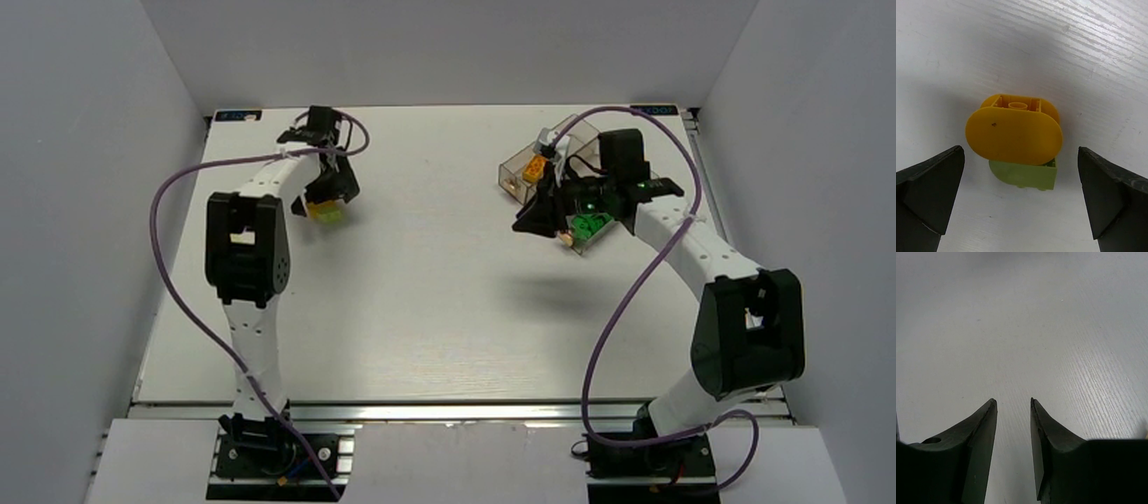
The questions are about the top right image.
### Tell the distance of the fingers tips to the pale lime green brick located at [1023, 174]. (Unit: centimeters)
~1.7 centimeters

